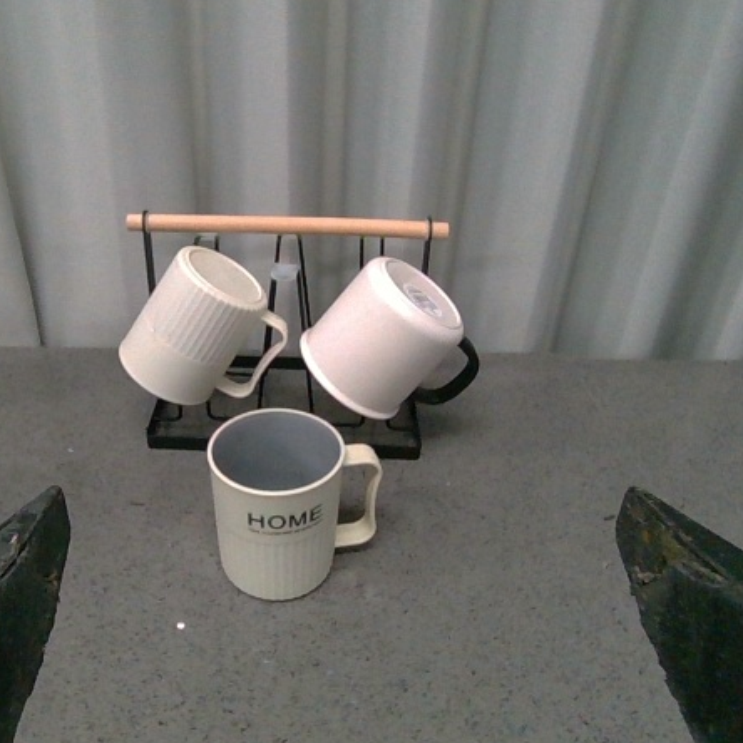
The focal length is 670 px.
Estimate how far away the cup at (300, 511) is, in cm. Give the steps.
Physical size ≈ 11.8 cm
Opposite edges: (288, 409), (310, 591)
Size in the image = √((310 − 288)² + (591 − 409)²) = 183 px
Depth = focal length × physical size ÷ size in the image = 670 × 11.8 ÷ 183 = 43.2 cm
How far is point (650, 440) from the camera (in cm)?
56.7
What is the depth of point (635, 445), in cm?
56.2
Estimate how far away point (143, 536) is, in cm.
47.1
